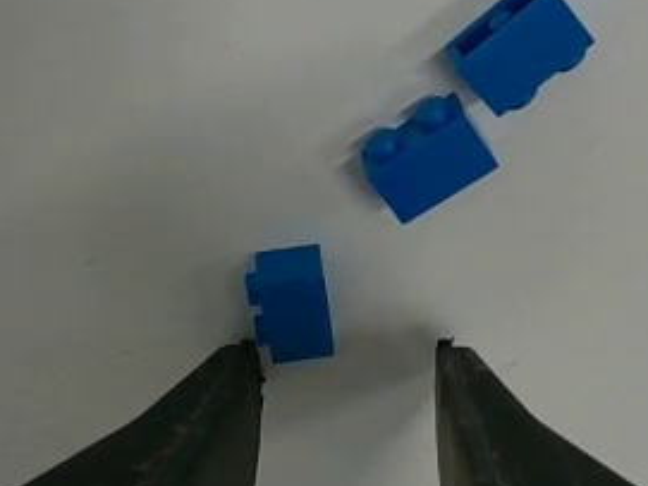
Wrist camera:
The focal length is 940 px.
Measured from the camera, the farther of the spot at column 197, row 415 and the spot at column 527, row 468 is the spot at column 197, row 415.
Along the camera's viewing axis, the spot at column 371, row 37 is 12.1 cm out.
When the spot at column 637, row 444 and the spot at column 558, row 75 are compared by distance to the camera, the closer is the spot at column 558, row 75.
